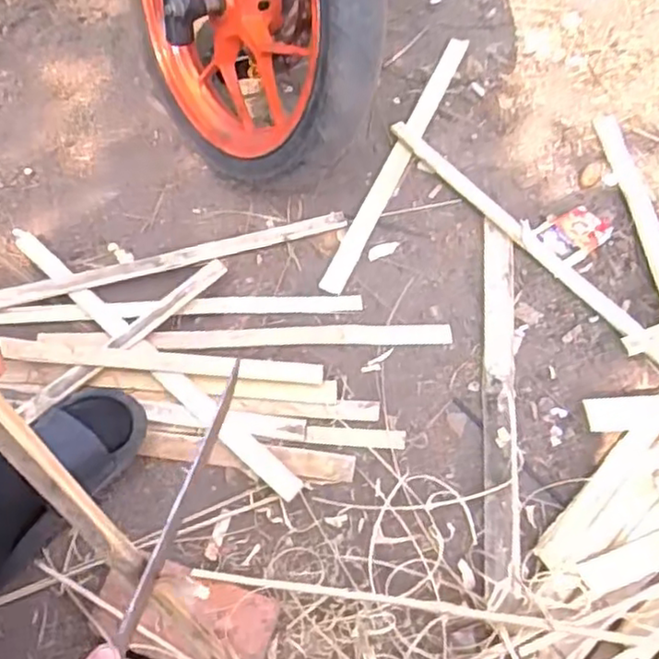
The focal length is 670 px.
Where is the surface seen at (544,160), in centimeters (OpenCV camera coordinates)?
(33.2, -26.1, 104.5)

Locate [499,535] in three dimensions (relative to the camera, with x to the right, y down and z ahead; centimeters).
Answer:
(18.2, 22.2, 72.9)

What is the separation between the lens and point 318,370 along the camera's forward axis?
2.670 feet

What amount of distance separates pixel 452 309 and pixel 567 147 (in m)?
0.38

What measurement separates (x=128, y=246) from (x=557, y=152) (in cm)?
66.8

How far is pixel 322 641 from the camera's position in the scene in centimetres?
67.4

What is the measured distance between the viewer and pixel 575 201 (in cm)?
99.8

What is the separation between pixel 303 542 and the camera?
28.71 inches

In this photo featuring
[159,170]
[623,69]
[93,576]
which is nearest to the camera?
[93,576]

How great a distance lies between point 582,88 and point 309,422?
766 mm

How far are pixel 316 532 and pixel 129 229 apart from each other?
49.9 centimetres

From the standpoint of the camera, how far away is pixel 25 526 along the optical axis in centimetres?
67.6

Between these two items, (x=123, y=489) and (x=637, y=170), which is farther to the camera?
(x=637, y=170)

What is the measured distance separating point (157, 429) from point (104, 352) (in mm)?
117

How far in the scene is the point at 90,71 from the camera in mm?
1117

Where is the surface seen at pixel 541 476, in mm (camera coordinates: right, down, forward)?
(241, 167, 775)

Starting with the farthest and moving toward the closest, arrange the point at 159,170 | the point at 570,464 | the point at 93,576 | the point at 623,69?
1. the point at 623,69
2. the point at 159,170
3. the point at 570,464
4. the point at 93,576

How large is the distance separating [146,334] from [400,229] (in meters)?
0.39

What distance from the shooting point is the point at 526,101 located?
111.1cm

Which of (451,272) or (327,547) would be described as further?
(451,272)

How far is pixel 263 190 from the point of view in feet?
3.23

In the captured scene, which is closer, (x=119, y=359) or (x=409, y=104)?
(x=119, y=359)

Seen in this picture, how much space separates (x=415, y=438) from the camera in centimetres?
79.5
